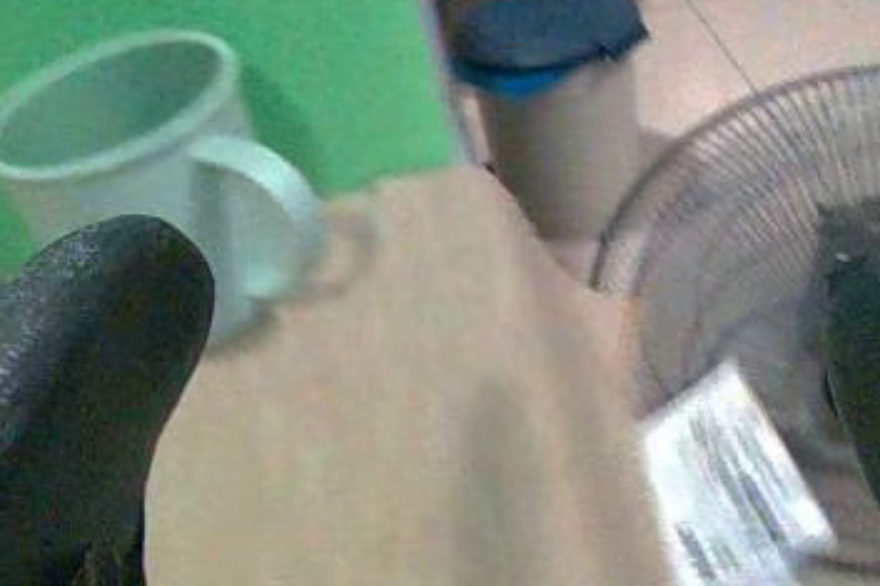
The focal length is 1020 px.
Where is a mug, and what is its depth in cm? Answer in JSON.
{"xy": [110, 163], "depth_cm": 28.5}
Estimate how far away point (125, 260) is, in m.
0.09
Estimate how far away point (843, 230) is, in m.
0.80
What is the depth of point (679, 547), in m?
0.36
